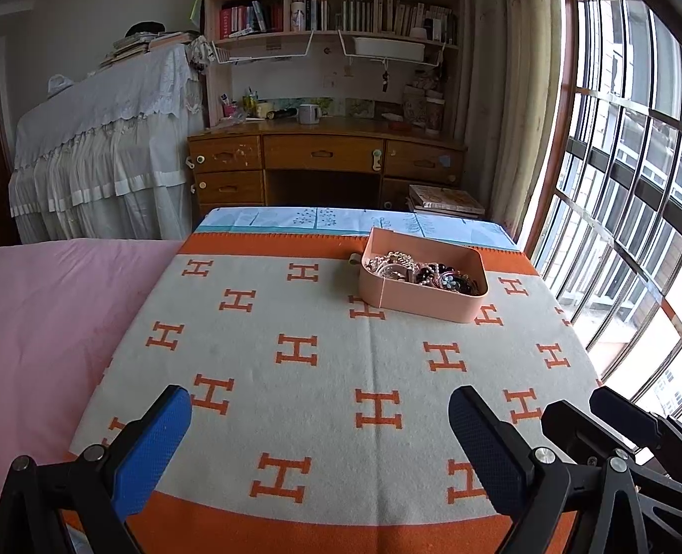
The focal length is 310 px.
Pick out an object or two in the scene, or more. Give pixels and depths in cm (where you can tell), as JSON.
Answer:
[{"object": "pink sheet", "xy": [19, 323]}, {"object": "cream blanket", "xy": [319, 323], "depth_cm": 37.3}, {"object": "barred window", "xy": [643, 204]}, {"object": "pink tray", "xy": [423, 306], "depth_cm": 38.4}, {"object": "wooden desk", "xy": [324, 159], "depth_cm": 118.8}]

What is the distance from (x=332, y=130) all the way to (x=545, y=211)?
867 mm

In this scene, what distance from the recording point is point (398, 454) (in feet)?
0.796

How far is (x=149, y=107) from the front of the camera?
1032 millimetres

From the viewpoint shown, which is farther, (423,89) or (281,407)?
(423,89)

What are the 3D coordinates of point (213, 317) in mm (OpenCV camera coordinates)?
(-164, 51, 371)

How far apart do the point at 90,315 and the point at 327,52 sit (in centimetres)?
160.3

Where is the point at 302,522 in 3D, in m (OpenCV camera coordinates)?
(-0.027, 0.197, 0.187)

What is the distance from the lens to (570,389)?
29.3 cm

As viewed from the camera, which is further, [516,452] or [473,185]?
[473,185]

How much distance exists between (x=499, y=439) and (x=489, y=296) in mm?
405

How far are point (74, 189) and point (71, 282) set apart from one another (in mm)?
930

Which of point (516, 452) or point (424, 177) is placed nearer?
point (516, 452)

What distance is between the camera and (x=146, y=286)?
0.606m

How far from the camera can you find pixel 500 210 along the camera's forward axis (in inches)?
33.52

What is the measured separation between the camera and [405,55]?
1.074 meters

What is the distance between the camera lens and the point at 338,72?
1392mm

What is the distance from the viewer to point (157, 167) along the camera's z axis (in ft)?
3.668
